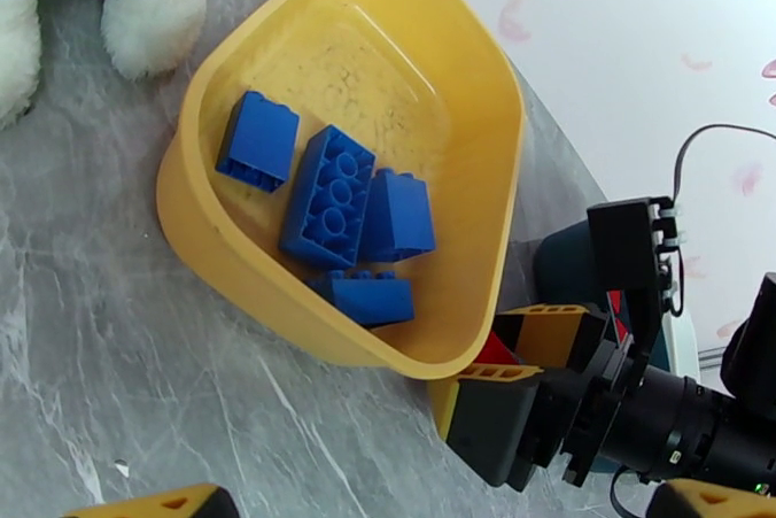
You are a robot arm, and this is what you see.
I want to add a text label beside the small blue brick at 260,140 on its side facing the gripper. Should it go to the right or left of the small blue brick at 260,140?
right
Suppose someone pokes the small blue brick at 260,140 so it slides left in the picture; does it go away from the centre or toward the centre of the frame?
away from the centre
